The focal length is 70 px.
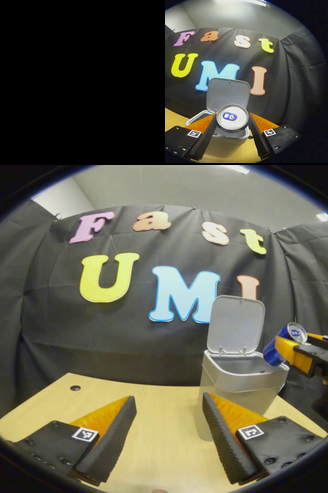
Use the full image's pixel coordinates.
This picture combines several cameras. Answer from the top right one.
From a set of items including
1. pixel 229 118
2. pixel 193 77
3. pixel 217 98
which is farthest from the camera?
pixel 193 77

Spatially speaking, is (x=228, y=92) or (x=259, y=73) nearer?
(x=228, y=92)

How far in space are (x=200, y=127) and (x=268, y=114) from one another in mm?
667

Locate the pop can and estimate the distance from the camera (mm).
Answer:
(232, 117), 119 mm

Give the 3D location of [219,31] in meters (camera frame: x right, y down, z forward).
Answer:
(-0.297, -0.722, 0.640)

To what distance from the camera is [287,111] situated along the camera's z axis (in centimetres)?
60.1

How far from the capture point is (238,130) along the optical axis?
0.336 feet

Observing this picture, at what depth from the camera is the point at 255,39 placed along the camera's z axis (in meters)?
0.736

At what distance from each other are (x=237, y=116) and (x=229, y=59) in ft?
1.897

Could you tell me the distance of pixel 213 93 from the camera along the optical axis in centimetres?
28.6

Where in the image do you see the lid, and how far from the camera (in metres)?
[227, 93], 0.299 metres

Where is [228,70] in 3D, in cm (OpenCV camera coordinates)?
(-14.1, -10.7, 57.1)

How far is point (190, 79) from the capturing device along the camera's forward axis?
0.473m

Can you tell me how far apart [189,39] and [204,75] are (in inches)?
22.51

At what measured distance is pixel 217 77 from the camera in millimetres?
532

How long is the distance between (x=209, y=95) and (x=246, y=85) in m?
0.172

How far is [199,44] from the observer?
1.767ft

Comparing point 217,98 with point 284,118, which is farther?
point 284,118

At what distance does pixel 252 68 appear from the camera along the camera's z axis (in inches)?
25.25
